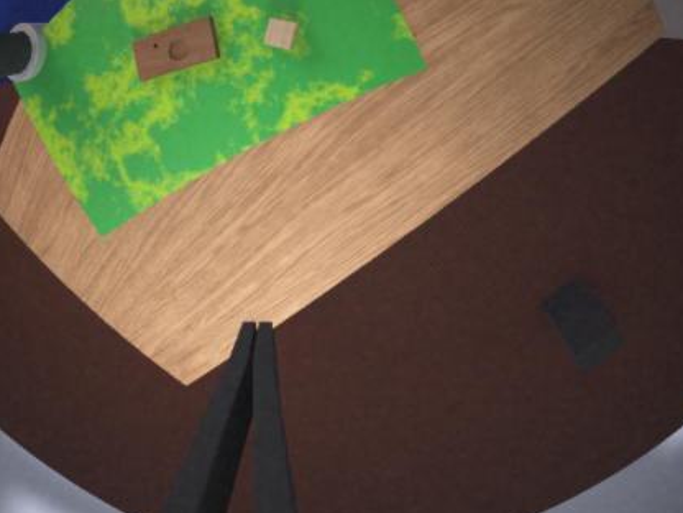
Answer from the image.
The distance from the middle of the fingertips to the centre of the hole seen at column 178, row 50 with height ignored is 20.3 centimetres.
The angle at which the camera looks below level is 61°.
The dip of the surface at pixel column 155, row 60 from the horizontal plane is 0°.
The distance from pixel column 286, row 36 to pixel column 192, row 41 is 11.1 centimetres.
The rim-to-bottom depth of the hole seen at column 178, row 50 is 0.6 centimetres.
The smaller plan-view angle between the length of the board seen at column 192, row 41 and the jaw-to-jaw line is 7°.
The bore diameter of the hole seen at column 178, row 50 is 2.6 centimetres.
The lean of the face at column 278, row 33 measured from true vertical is 90°.
